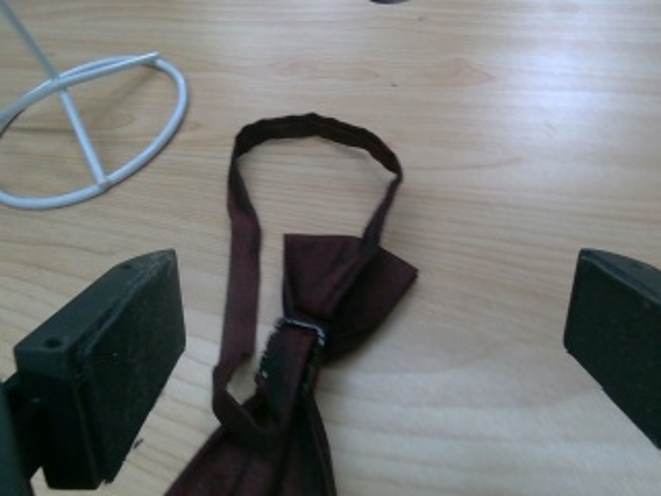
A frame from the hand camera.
does the camera sit more than 46 cm from the table at (540, 125)
Answer:
No
does the camera sit more than 42 cm from the spot at (647, 172)
Answer:
No
does the camera sit more than 50 cm from the spot at (591, 77)
Answer:
No
does the camera sit more than 7 cm from the spot at (441, 404)
Answer:
Yes
